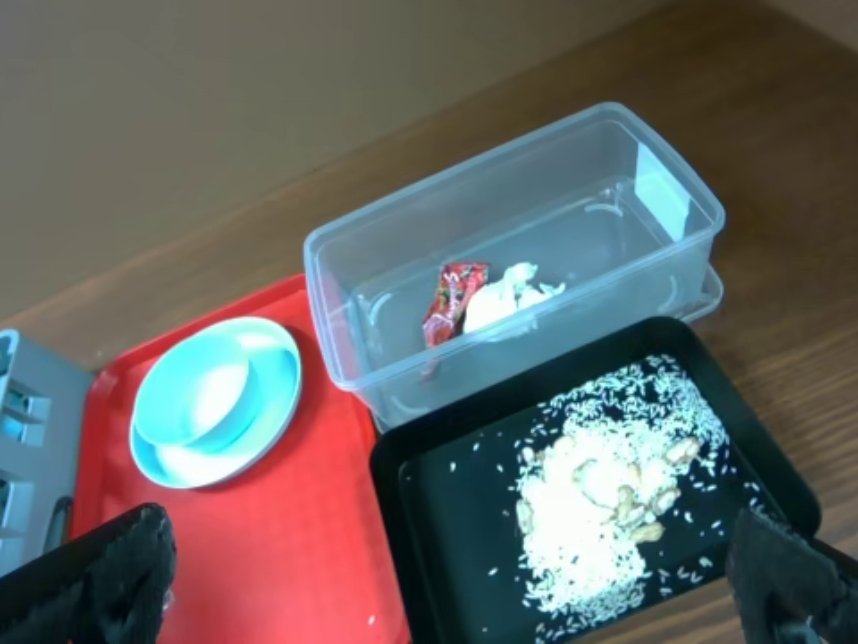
Tell me the horizontal and vertical moves to align the end effector with the red tray at (286,578). Use a full sentence. Lining up the fingers on the red tray at (286,578) means moving them 0.129 meters to the left and 0.300 meters down.
Suppose you drive the end effector forward by 0.16 meters. Would you still come up short of the red tray at (286,578)? yes
